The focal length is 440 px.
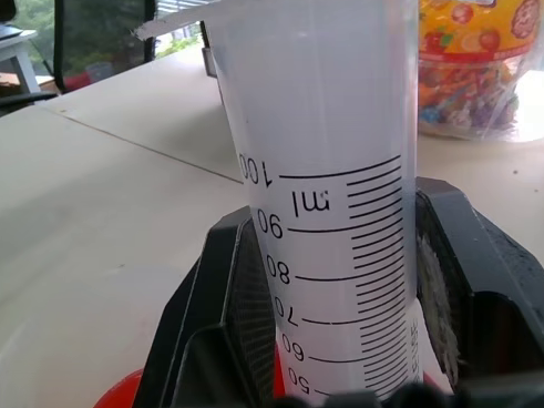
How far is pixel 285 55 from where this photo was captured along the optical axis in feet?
0.22

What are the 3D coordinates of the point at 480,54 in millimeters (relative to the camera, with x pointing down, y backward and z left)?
(-129, -366, -180)

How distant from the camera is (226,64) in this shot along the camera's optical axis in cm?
7.2

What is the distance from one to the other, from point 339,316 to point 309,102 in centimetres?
4.2

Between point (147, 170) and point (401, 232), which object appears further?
point (147, 170)

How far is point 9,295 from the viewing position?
27.4cm

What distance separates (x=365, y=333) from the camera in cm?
8.7

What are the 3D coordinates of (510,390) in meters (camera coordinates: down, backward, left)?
(0.025, -0.058, -0.032)

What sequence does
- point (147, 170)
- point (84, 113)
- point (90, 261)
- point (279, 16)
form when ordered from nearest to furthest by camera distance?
point (279, 16)
point (90, 261)
point (147, 170)
point (84, 113)

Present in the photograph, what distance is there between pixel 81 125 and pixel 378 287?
0.48 m

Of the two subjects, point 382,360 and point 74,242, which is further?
point 74,242

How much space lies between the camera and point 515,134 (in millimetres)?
389

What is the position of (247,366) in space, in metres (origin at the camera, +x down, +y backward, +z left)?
(0.025, -0.067, 0.004)

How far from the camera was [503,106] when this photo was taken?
1.262 feet

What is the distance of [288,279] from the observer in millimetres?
84

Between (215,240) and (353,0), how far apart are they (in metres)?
0.05

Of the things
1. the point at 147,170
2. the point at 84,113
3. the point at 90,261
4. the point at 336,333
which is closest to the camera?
the point at 336,333

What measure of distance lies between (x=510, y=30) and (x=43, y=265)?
1.323 feet

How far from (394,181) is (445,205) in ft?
0.03

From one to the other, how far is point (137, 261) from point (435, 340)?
25.3cm

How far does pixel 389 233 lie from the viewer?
0.08 meters

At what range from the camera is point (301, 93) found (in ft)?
0.22
